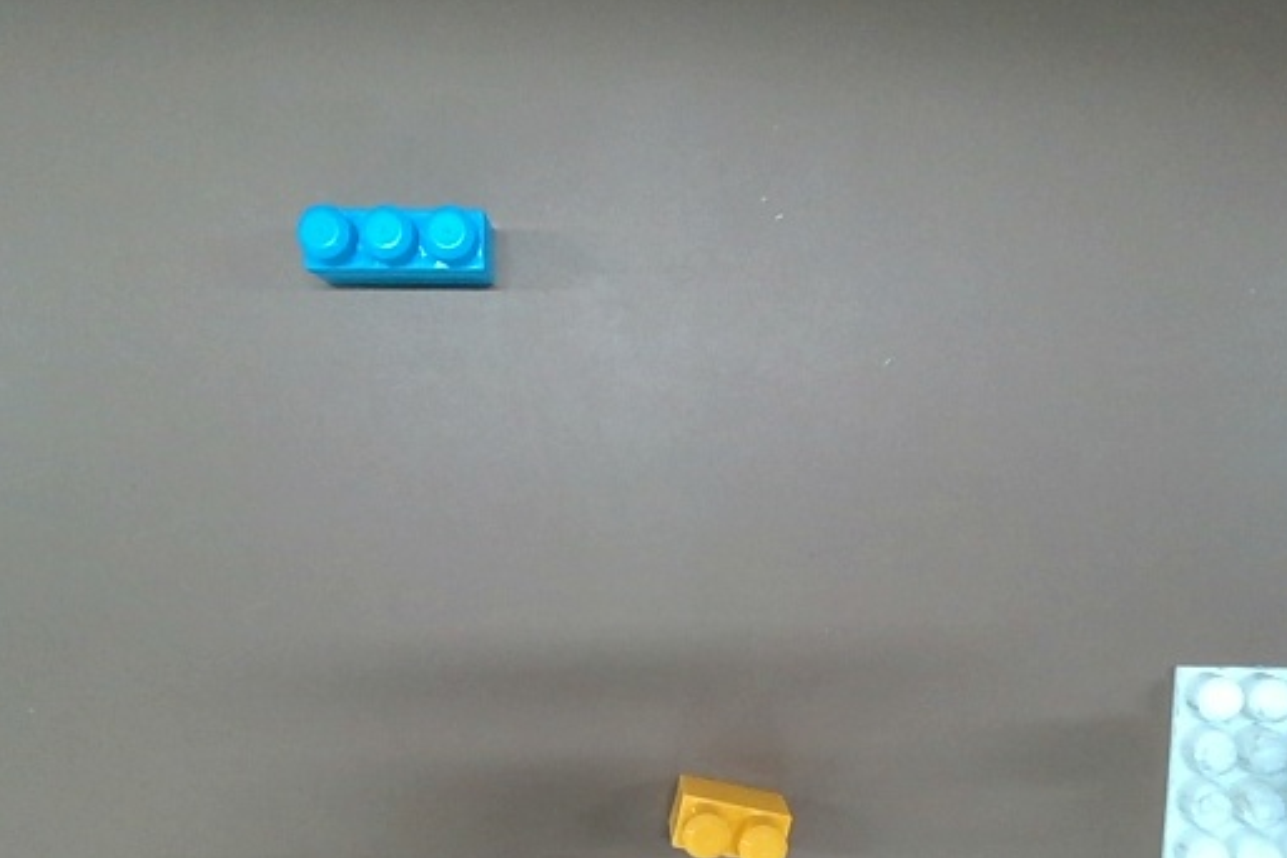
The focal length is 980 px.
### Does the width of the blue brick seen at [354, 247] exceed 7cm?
No.

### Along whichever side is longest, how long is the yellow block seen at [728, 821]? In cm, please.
6.4cm.

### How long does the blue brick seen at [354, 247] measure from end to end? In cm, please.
9.6cm.

